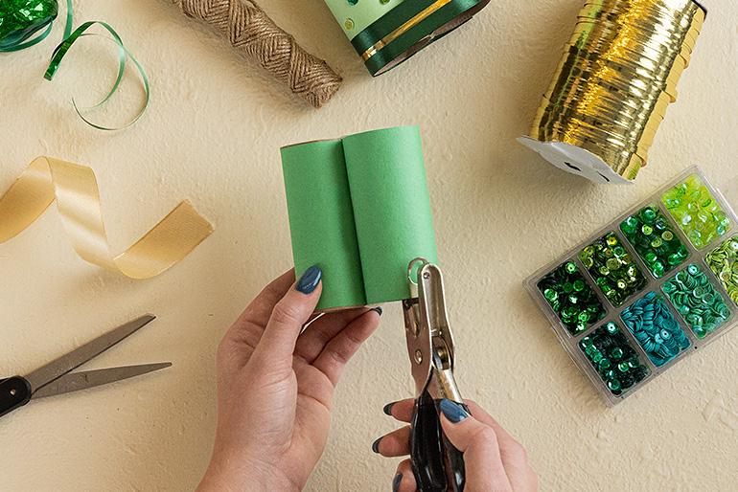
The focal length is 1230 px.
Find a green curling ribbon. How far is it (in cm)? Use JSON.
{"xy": [118, 79], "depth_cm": 82.8}
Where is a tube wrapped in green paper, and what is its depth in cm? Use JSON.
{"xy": [360, 212], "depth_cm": 70.0}
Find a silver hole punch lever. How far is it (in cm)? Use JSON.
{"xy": [431, 379], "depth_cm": 69.0}
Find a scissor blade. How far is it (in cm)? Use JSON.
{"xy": [95, 378], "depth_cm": 80.3}
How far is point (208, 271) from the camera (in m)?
0.82
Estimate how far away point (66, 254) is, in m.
0.82
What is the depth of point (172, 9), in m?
0.82
